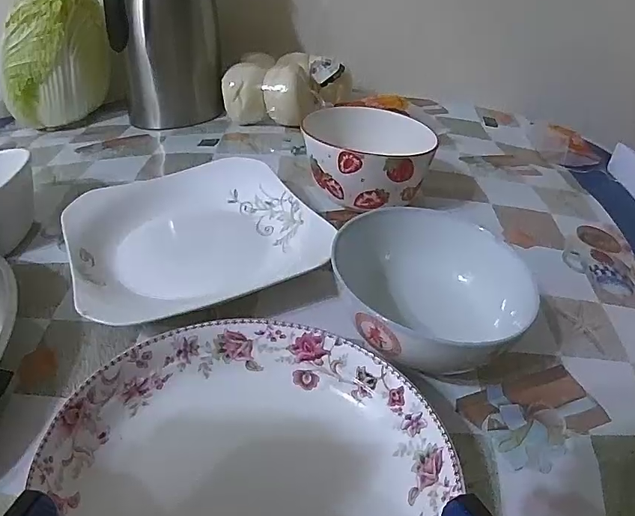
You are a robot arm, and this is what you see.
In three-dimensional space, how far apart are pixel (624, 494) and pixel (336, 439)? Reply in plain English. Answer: I get 17 centimeters.
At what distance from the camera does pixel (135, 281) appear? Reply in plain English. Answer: Its depth is about 28 centimeters.
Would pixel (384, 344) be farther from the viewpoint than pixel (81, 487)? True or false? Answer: true
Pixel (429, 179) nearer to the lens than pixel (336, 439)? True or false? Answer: false
